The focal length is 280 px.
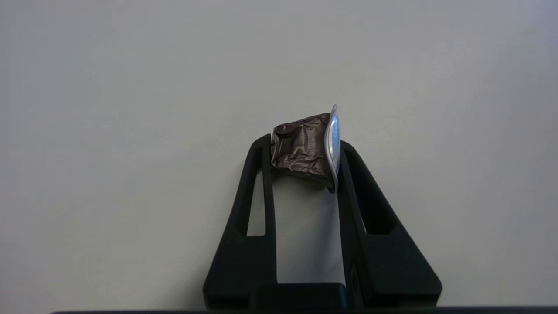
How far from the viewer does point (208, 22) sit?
0.139 m

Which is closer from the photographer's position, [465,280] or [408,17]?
[465,280]

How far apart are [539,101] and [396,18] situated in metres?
0.084

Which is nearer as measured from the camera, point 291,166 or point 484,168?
point 291,166

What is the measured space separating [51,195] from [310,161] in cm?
10.3

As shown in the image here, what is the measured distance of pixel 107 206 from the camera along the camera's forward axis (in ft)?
0.363

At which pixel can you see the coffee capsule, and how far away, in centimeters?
(305, 148), 10.2 centimeters

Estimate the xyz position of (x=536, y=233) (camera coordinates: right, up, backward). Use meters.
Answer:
(0.110, -0.032, -0.121)

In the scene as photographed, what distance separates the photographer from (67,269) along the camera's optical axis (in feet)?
0.339

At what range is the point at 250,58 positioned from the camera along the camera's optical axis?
0.443ft

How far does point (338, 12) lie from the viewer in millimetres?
147

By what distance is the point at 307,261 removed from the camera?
0.110 meters

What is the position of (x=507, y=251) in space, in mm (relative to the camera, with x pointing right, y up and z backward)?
(95, -39, -118)

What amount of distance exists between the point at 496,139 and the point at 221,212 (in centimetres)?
13.2

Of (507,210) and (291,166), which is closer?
(291,166)

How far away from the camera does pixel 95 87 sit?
125mm

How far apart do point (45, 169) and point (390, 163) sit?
0.475 feet

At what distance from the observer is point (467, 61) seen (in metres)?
0.145
